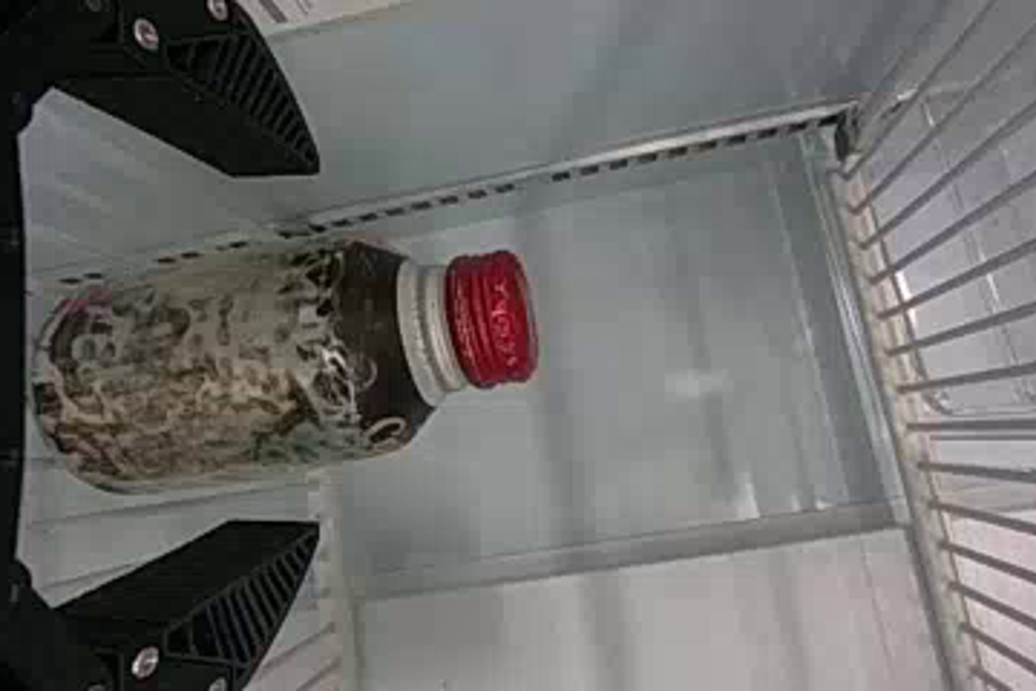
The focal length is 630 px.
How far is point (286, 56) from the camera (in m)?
0.194
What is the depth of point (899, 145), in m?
0.242
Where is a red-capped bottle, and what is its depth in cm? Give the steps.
Pixel: (257, 364)
Edge pixels: (266, 251), (302, 466)
Size in pixels = sqrt((302 - 266)^2 + (466 - 251)^2) = 218 px
True size: about 5.8 cm
Depth = focal length * true size / size in pixels = 630 * 5.8 / 218 = 16.8 cm
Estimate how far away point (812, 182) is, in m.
0.311
